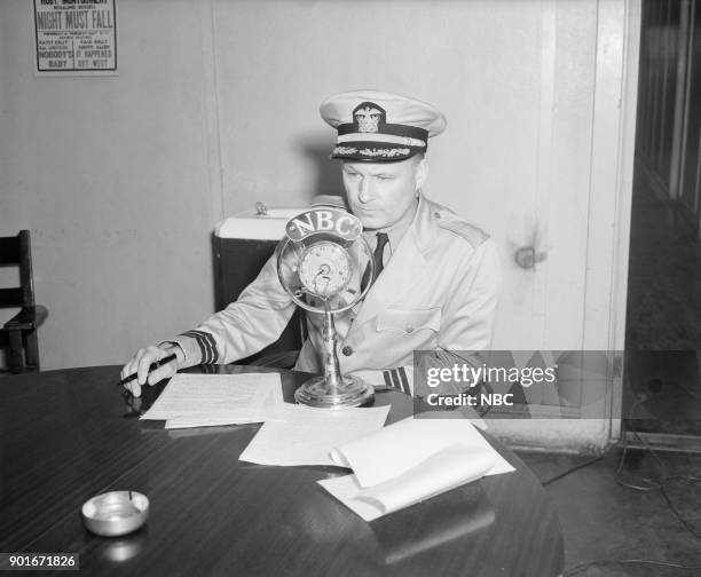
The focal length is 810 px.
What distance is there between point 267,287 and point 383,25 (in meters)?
1.30

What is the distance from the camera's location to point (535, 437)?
10.9 feet

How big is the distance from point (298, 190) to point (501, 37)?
951 mm

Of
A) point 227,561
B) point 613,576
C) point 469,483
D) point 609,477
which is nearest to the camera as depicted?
point 227,561

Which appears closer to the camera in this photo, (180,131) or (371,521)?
(371,521)

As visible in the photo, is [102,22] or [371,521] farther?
[102,22]

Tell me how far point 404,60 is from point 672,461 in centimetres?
186

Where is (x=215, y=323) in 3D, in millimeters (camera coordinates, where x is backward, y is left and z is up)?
(-2066, 345, -89)

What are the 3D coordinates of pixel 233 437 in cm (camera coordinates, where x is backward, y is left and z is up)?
(-147, 21, -27)

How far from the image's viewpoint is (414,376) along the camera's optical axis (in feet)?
6.47

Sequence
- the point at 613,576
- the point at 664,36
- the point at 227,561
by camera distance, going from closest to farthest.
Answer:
1. the point at 227,561
2. the point at 613,576
3. the point at 664,36

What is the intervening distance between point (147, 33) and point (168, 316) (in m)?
1.13

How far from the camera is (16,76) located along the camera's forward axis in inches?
128

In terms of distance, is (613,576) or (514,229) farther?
(514,229)

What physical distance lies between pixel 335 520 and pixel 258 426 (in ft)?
1.32

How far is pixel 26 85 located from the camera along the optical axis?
128 inches

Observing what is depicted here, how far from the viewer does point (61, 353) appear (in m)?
3.49

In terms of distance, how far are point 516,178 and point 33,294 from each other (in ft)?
6.39

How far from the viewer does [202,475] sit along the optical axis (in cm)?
132

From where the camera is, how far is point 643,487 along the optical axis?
9.64ft

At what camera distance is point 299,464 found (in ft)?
4.40

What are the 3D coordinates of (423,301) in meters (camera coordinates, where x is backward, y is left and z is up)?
(-2.09, -0.19, -0.03)

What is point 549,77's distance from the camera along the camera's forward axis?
2.92 m
